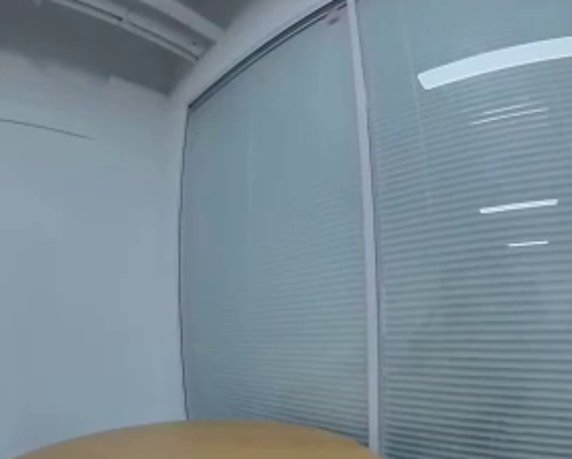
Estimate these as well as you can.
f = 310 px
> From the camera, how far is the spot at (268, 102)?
~1.43 metres
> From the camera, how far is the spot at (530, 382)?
~0.51 metres
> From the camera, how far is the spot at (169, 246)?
~1.73 metres
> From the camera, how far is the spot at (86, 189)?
~1.65 metres
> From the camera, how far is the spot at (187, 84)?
~2.08 metres
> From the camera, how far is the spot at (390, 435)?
~0.69 metres
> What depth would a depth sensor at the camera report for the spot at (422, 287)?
~0.77 metres
